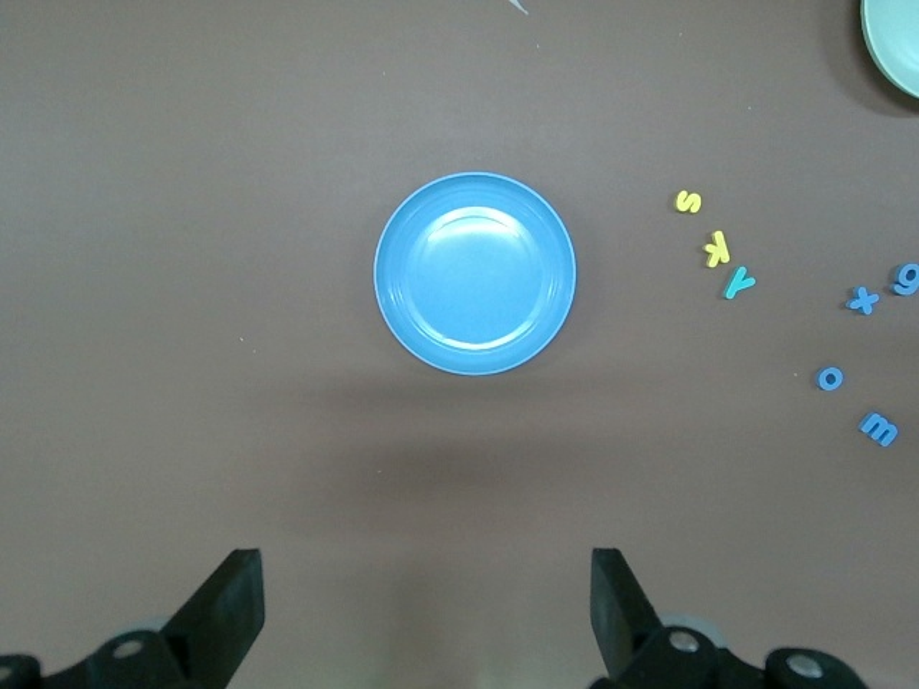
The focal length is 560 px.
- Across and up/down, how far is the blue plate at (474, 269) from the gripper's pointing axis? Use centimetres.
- You'd move 2.0 cm to the right and 10.9 cm up.
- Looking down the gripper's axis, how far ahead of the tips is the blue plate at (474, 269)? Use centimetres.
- 40.6 cm from the fingertips.
